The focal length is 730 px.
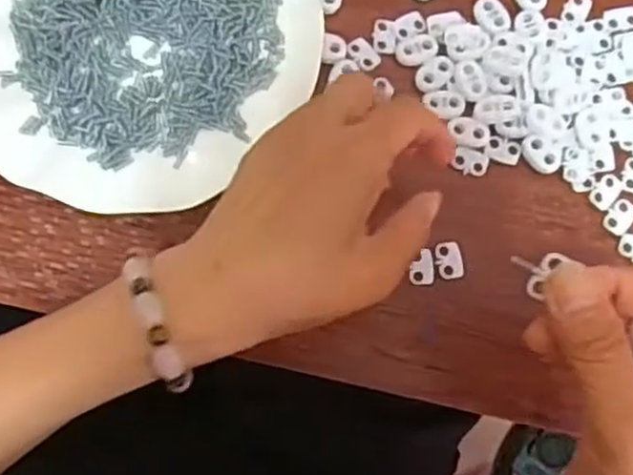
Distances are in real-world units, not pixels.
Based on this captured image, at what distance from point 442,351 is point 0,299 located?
0.762 feet

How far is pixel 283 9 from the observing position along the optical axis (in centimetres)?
38.3

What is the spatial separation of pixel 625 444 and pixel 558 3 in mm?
255

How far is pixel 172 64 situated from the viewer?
1.260 ft

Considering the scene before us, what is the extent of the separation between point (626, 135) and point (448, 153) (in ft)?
0.31

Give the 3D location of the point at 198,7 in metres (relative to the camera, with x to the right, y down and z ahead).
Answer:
(-0.063, -0.122, 0.385)

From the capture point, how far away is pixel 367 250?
0.993 feet

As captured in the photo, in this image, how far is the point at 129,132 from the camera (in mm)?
372

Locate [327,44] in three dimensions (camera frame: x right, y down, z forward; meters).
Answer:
(0.005, -0.103, 0.394)

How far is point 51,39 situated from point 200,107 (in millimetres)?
86

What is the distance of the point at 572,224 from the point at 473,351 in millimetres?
84

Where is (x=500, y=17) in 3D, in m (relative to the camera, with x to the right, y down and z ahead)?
(0.098, -0.118, 0.403)

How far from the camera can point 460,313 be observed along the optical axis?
38.3 cm

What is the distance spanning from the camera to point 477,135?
392 mm

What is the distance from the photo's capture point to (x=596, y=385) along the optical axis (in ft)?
0.85

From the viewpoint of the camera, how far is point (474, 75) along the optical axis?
393mm

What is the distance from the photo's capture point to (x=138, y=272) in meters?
0.28

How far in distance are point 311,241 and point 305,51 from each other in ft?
0.43
